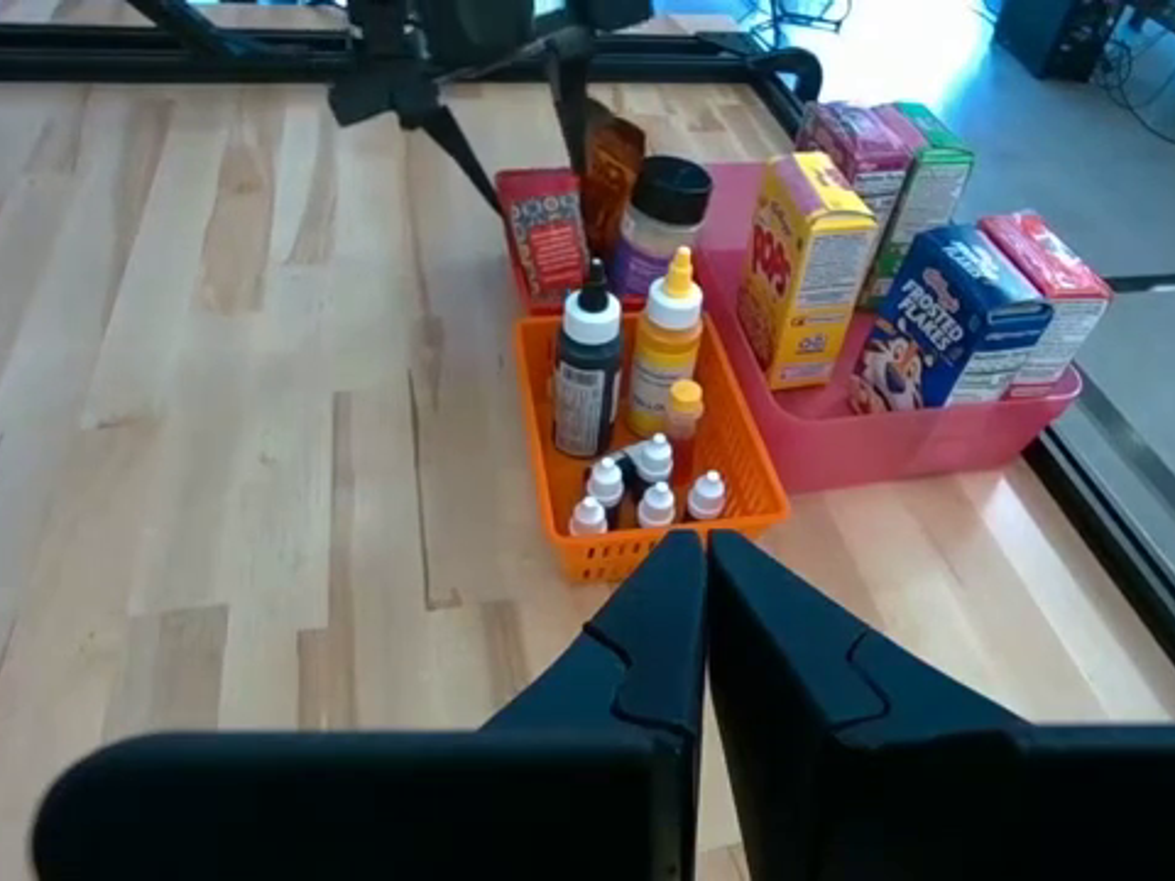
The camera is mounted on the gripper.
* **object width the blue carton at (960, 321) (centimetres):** 8.0
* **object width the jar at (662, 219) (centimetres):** 4.4
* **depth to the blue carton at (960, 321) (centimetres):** 39.4
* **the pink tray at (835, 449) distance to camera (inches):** 16.6
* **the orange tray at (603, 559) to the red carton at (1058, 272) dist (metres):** 0.271
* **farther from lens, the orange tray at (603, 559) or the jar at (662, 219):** jar
